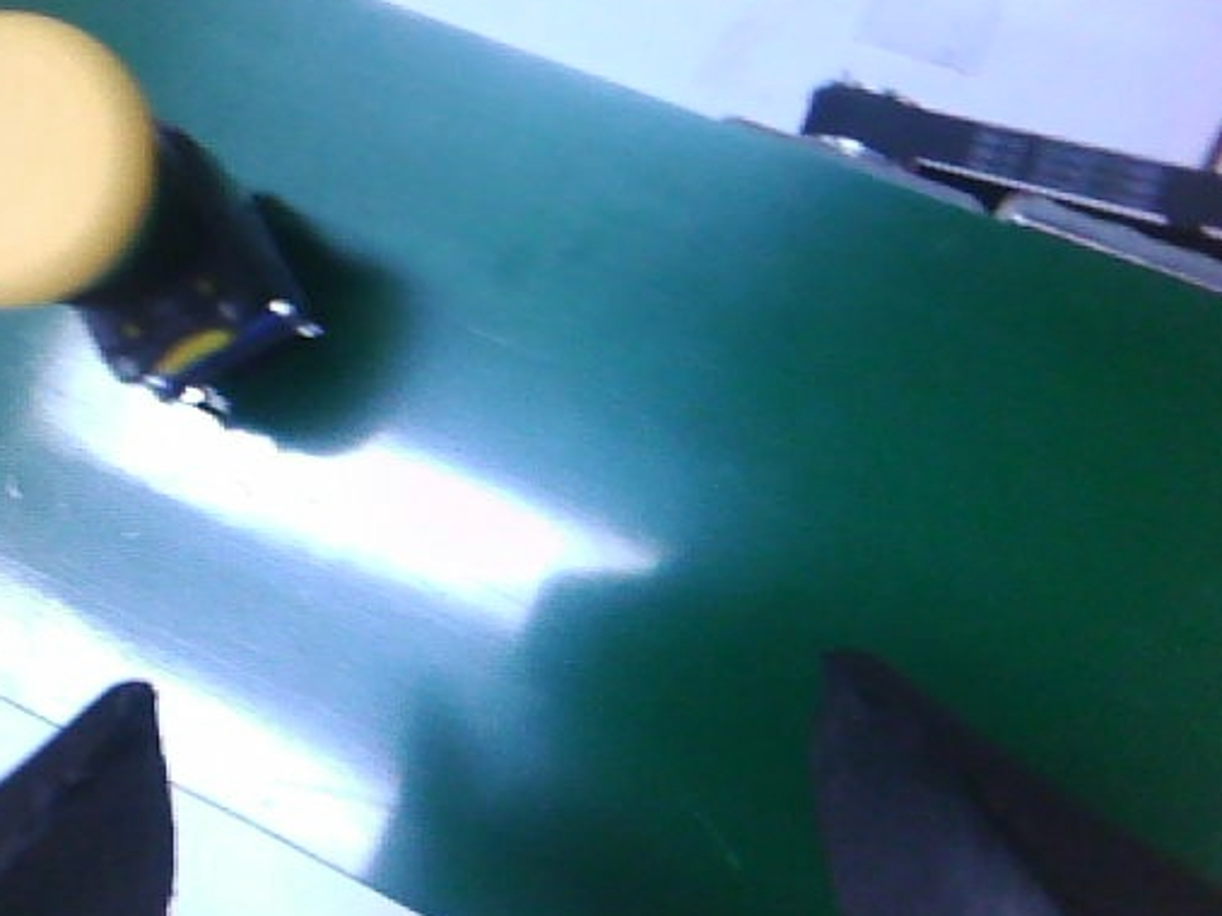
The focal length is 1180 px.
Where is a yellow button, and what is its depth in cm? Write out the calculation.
Position in the image: (8, 141)
Edges: (8, 13), (8, 304)
Span in the image = 304 − 13 = 291 px
Actual span ≈ 3.5 cm
Depth = focal length × actual span / span in the image = 1180 × 3.5 / 291 = 14.2 cm
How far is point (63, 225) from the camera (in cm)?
13.9
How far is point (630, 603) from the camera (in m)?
0.206
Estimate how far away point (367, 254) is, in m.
0.220
